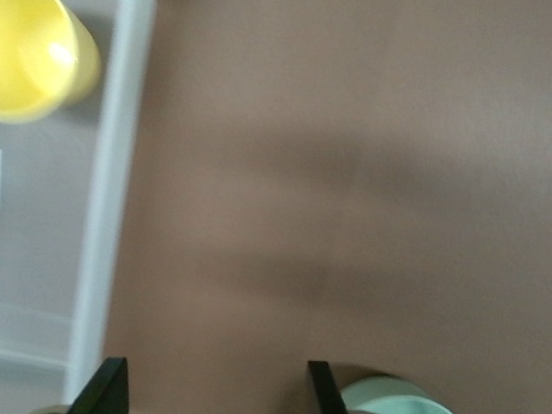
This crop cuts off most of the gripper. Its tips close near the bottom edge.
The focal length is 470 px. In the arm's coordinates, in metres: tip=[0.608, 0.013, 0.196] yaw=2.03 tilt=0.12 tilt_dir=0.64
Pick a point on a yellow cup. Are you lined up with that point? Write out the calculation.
Yellow cup: pixel (7, 48)
Going straight down, the gripper lands at: (226, 249)
Offset right in the image ≈ -0.137 m
Offset up in the image ≈ 0.145 m
Image right, in the arm's axes = (cos(yaw), sin(yaw)) = (cos(2.03), sin(2.03)) = (-0.443, 0.896)
Image up, in the arm's axes = (-sin(yaw), cos(yaw)) = (-0.896, -0.443)
Move = offset right * image right + offset up * image up = -0.137 * (-0.443, 0.896) + 0.145 * (-0.896, -0.443) = (-0.069, -0.187) m
New position = tip + move = (0.608, 0.013) + (-0.069, -0.187) = (0.539, -0.174) m
Length of the move = sqrt((-0.069)^2 + (-0.187)^2) = 0.199 m
Lined up (within 0.02 m)? 0.199 >= 0.02, so no
